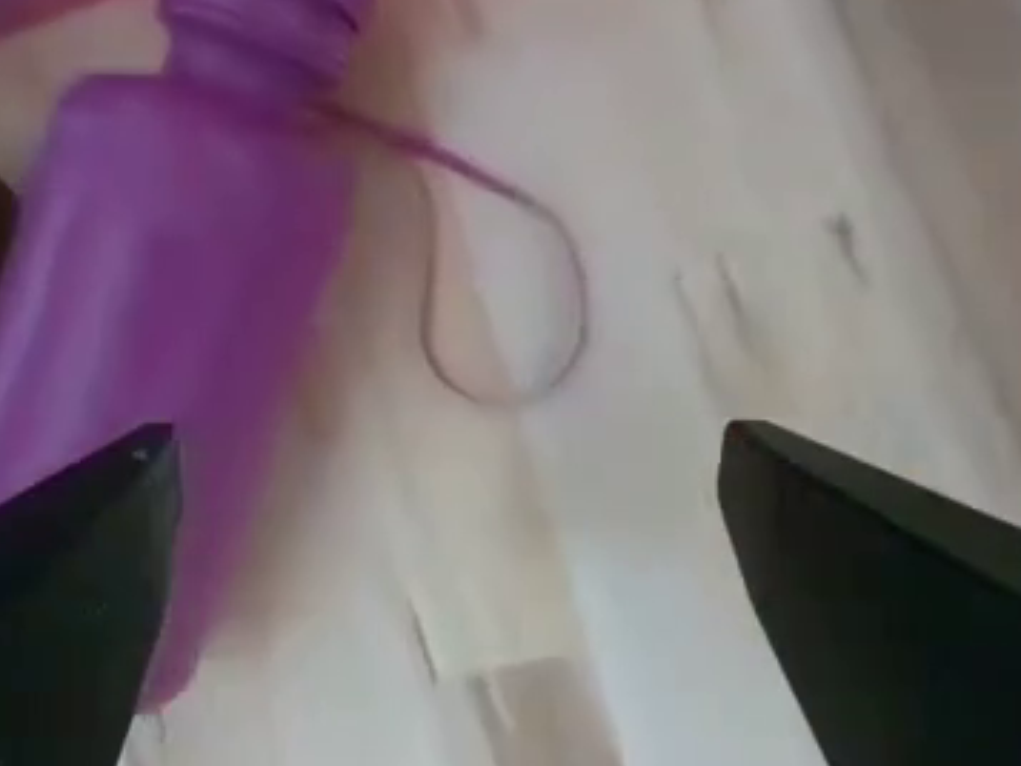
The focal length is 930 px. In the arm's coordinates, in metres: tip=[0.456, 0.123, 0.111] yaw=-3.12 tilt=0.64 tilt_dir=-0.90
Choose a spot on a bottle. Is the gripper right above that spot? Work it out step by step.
Bottle: at (153, 352)
Going straight down, the gripper lands at: (633, 448)
Offset right in the picture ~ -0.085 m
Offset up in the picture ~ 0.020 m
Picture right, in the arm's axes = (cos(yaw), sin(yaw)) = (cos(-3.12), sin(-3.12)) = (-1.000, -0.022)
Picture up, in the arm's axes = (-sin(yaw), cos(yaw)) = (0.022, -1.000)
Move = offset right * picture right + offset up * picture up = -0.085 * (-1.000, -0.022) + 0.020 * (0.022, -1.000) = (0.085, -0.018) m
New position = tip + move = (0.456, 0.123) + (0.085, -0.018) = (0.541, 0.105) m
Length of the move = sqrt(0.085**2 + (-0.018)**2) = 0.087 m
Lined up (within 0.02 m)? 0.087 >= 0.02, so no
